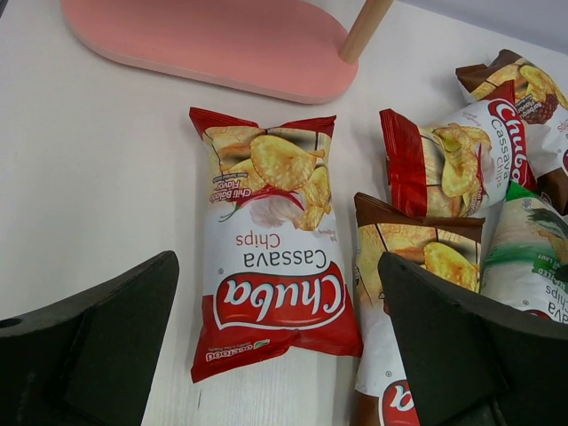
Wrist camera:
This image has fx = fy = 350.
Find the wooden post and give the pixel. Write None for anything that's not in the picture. (x=368, y=27)
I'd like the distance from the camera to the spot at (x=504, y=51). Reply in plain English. Looking through the camera, the spot at (x=504, y=51) is about 59.9 cm away.
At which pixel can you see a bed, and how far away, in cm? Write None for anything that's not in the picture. None
